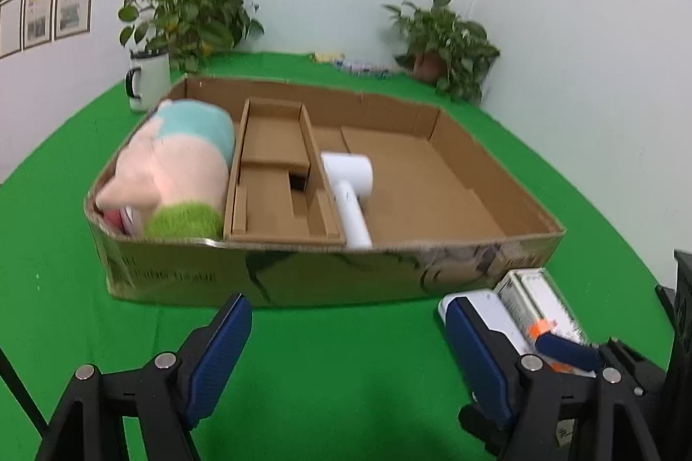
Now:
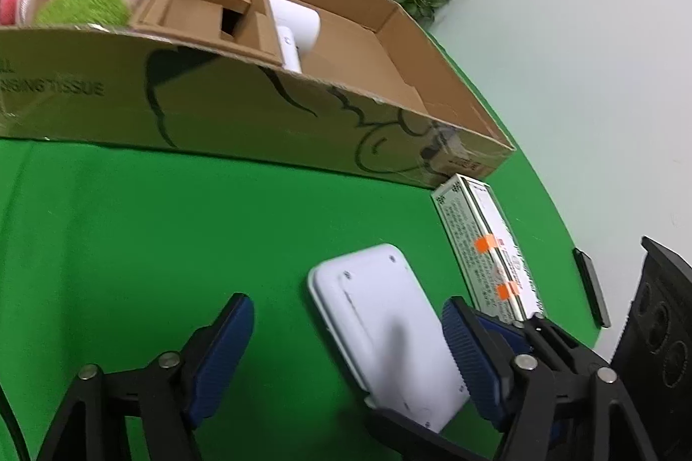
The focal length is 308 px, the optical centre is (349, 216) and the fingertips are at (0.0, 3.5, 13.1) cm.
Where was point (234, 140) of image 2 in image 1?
[321, 296]
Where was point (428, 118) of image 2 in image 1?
[471, 245]
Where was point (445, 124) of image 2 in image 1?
[489, 243]
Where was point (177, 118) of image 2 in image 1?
[276, 289]
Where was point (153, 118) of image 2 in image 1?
[258, 291]
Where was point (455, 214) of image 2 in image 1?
[511, 307]
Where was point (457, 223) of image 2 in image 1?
[514, 315]
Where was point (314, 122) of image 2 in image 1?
[379, 274]
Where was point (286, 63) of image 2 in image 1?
[349, 235]
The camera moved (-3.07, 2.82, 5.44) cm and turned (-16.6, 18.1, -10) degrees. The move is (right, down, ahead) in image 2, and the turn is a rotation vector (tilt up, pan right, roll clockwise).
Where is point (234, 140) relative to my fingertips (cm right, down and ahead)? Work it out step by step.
Same point in image 1: (321, 296)
Lens distortion: too large to triangulate
Estimated depth ≈ 16.2 cm
Right of the camera ≈ -6.5 cm
Down from the camera ≈ -4.3 cm
Offset = (right, down, depth) − fingertips = (-6.5, -4.3, 16.2) − (0.0, 3.5, 13.1) = (-6.5, -7.8, 3.1) cm
Between the fingers? no
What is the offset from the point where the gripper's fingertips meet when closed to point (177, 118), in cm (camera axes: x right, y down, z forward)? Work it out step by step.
Same point in image 1: (276, 289)
Lens distortion: too large to triangulate
Estimated depth ≈ 13.3 cm
Right of the camera ≈ -8.8 cm
Down from the camera ≈ -5.0 cm
Offset = (right, down, depth) − fingertips = (-8.8, -5.0, 13.3) − (0.0, 3.5, 13.1) = (-8.8, -8.5, 0.2) cm
Between the fingers? no
